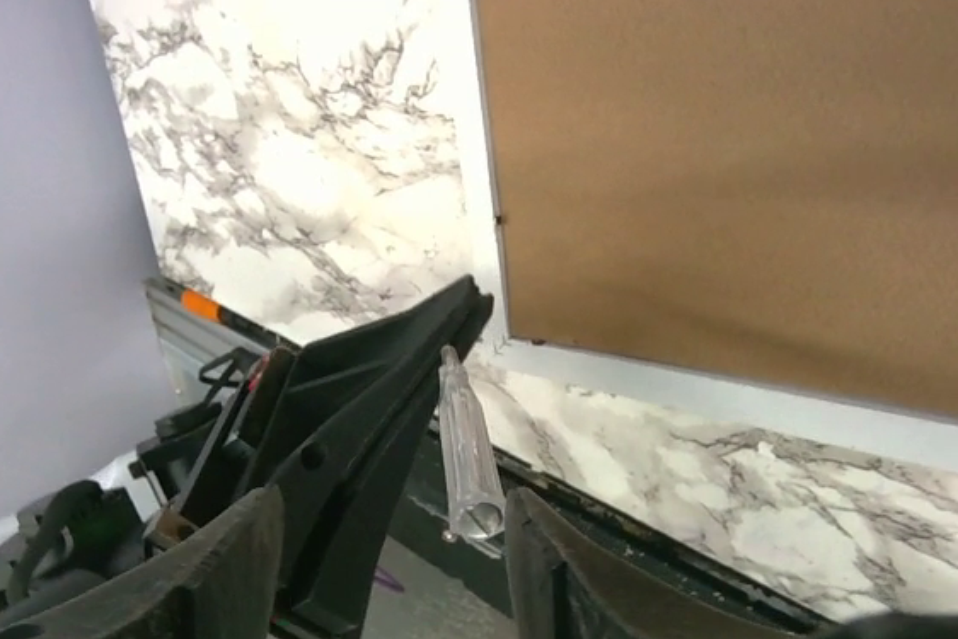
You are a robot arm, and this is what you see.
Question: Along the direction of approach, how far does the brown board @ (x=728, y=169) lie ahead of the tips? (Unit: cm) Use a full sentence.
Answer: The gripper's remaining advance to be level with the brown board @ (x=728, y=169) is 13.4 centimeters.

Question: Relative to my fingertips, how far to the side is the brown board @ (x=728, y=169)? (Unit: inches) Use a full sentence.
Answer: I need to move sideways to line up with the brown board @ (x=728, y=169), and the move is 4.6 inches right.

